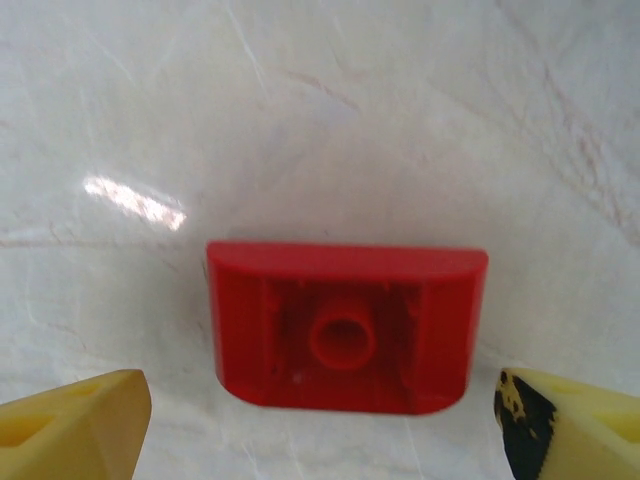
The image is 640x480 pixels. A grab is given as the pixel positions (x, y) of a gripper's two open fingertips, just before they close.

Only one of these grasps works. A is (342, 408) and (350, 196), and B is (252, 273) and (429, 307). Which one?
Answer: A

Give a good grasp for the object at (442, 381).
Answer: [[176, 269], [509, 311]]

